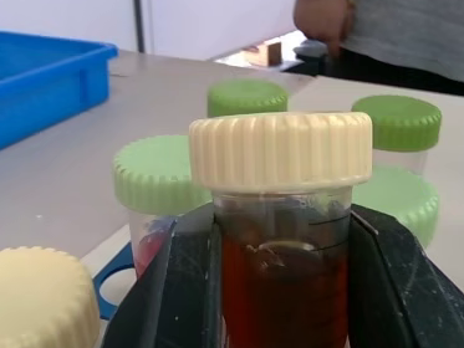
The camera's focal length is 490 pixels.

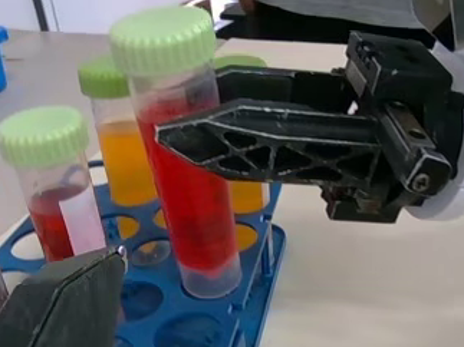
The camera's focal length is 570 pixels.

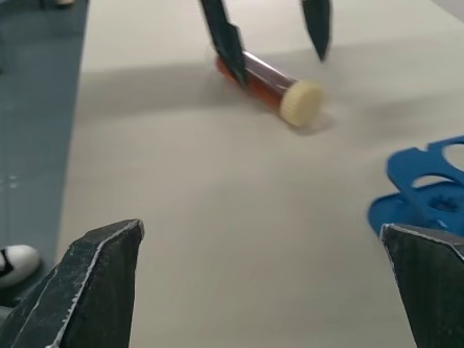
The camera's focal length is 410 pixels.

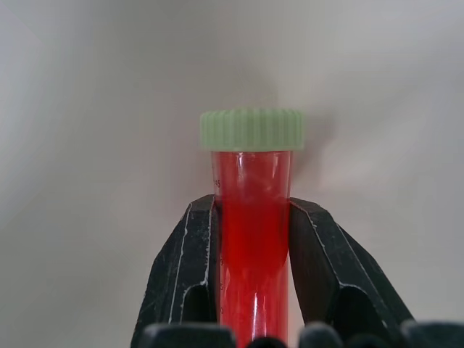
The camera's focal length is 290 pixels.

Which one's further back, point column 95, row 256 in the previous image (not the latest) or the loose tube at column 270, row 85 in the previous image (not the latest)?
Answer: the loose tube at column 270, row 85 in the previous image (not the latest)
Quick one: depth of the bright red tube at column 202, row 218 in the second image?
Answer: 224 millimetres
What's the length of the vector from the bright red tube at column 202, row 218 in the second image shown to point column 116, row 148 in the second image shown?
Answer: 96 millimetres
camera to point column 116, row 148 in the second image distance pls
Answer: 301 millimetres
